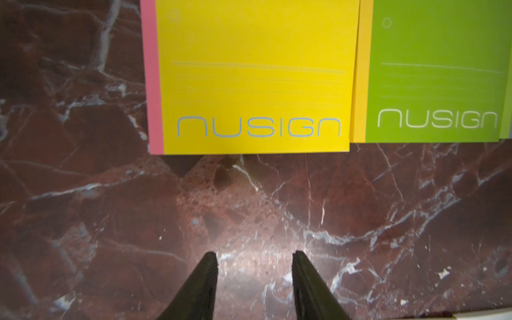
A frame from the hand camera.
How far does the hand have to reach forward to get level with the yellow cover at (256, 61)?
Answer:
7.7 cm.
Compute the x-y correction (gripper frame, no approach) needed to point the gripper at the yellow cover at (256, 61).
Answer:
Right: 0.1 cm / up: 8.8 cm.
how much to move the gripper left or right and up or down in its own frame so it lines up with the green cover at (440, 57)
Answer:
Right: 14.7 cm / up: 9.2 cm.
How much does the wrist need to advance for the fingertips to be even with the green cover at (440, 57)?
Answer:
9.9 cm.
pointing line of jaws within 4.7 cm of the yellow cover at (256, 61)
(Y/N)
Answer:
N.
